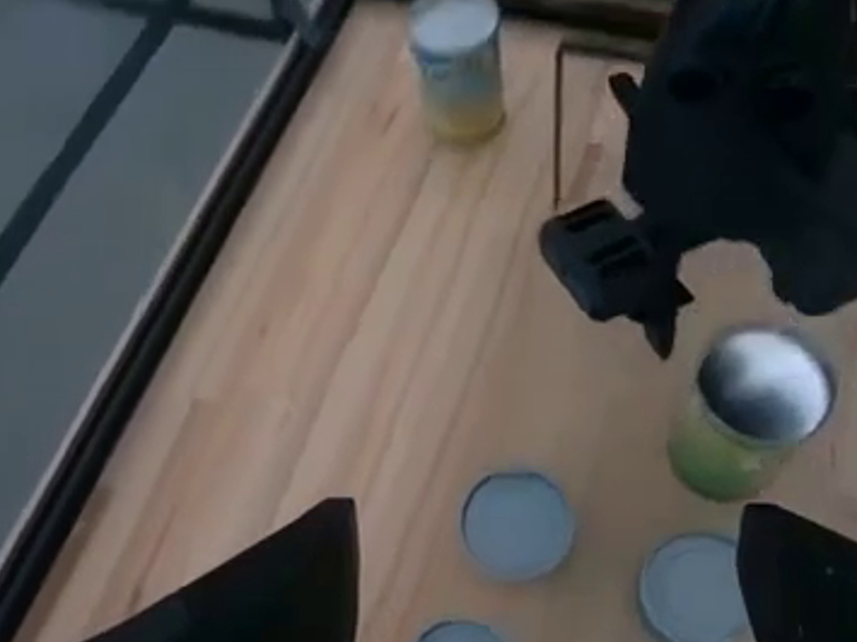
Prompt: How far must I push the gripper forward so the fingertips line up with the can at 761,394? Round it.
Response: 26 cm forward.

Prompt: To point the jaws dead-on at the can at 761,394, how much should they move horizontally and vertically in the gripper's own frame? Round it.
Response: It's 12 cm to the right and 6 cm down.

